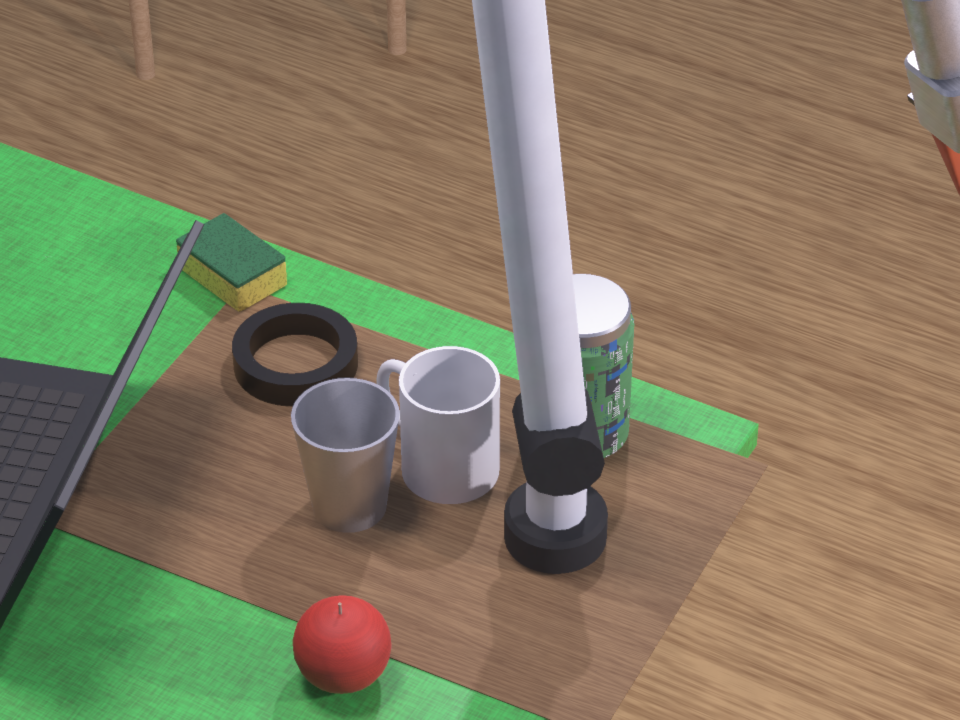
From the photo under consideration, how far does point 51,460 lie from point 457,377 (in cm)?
33.4

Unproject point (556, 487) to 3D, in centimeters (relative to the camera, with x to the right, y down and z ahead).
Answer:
(5.8, 9.6, 200.1)

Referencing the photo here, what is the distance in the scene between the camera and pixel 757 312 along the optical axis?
3558 millimetres

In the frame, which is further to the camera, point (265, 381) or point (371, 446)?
point (265, 381)

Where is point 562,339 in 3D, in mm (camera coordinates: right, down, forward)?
(60, -15, 1918)

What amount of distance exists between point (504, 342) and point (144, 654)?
44.9 cm

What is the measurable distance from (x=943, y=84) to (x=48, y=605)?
0.784m

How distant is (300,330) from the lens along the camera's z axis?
2266 millimetres

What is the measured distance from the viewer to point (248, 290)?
2.283 m

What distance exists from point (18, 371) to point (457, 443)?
40.0 cm

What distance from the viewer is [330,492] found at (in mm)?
2058

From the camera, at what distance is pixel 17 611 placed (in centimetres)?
203.2

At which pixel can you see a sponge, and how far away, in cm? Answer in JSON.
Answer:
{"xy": [234, 263], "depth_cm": 228.9}

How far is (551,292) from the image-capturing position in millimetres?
1885

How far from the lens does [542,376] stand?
76.33 inches

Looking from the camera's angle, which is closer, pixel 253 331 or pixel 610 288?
pixel 610 288

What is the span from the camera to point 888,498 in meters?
3.294
